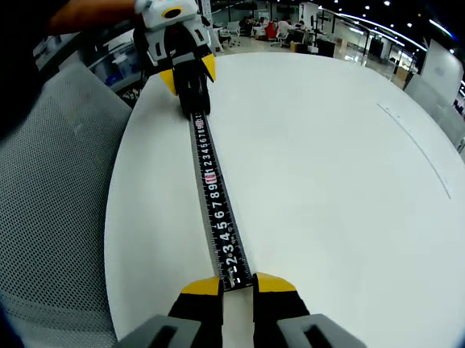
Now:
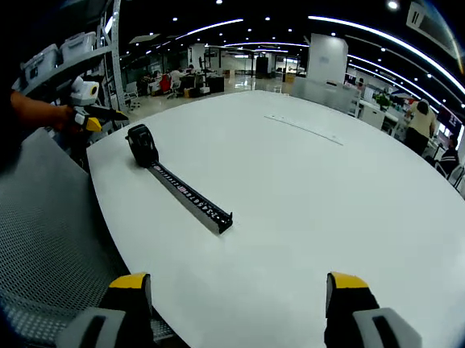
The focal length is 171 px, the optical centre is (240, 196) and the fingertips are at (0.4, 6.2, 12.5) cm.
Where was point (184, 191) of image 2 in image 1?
[212, 184]
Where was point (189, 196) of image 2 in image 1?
[214, 198]
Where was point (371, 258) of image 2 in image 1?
out of view
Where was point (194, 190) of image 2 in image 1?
[227, 189]
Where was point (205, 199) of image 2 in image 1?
[233, 219]
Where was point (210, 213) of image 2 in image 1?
[228, 250]
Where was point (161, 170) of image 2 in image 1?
[202, 130]
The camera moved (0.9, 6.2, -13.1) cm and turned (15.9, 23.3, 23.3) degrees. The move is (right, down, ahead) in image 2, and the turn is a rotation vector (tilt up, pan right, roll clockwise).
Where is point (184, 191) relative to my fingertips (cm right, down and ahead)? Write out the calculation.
In image 1: (212, 184)
Lens distortion: small
Corrected for the turn = (212, 184) rotated by (-15.9, -23.3, -23.3) degrees = (138, 264)
Parallax in y = 264 - 191 = 73 px
Pixels from centre = 264 - 196 = 68 px
Depth = (focal length × move down - pixels from centre × move ahead) / parallax = (171 × 6.2 - 68 × (-13.1)) / 73 = (1060.2 - (-890.8)) / 73 = 1951 / 73 = 26.7 cm
Right of the camera ≈ -8.9 cm
Down from the camera ≈ -0.9 cm
Offset = (right, down, depth) - fingertips = (-8.9, -0.9, 26.7) - (0.4, 6.2, 12.5) = (-9.3, -7.1, 14.2) cm
If I closed now, would that point be between the fingertips? no
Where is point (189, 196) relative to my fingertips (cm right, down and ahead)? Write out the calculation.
In image 1: (214, 198)
Lens distortion: small
Corrected for the turn = (214, 198) rotated by (-15.9, -23.3, -23.3) degrees = (146, 280)
Parallax in y = 280 - 196 = 84 px
Pixels from centre = 280 - 196 = 84 px
Depth = (focal length × move down - pixels from centre × move ahead) / parallax = (171 × 6.2 - 84 × (-13.1)) / 84 = (1060.2 - (-1100.4)) / 84 = 2160.6 / 84 = 25.7 cm
Right of the camera ≈ -7.8 cm
Down from the camera ≈ -0.1 cm
Offset = (right, down, depth) - fingertips = (-7.8, -0.1, 25.7) - (0.4, 6.2, 12.5) = (-8.2, -6.3, 13.2) cm
If I closed now, would that point be between the fingertips? no
